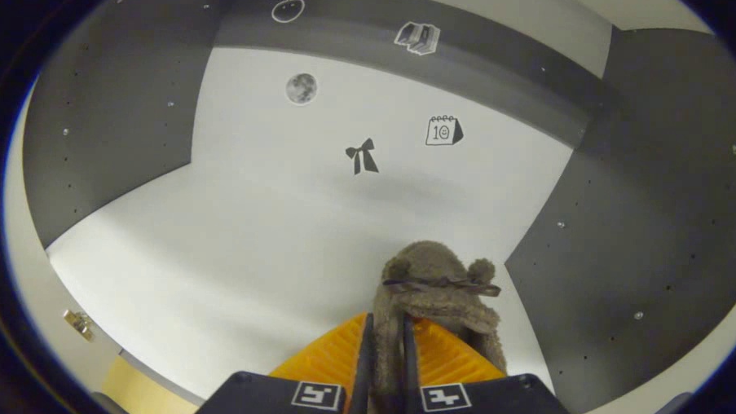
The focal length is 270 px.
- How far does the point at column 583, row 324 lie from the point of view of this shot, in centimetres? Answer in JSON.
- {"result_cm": 14.2}
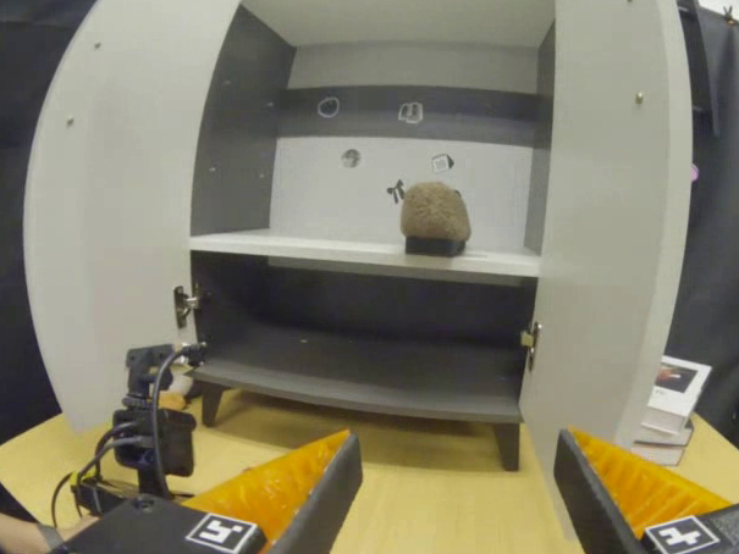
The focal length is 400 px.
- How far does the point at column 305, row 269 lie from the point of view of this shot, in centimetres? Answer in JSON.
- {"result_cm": 75.7}
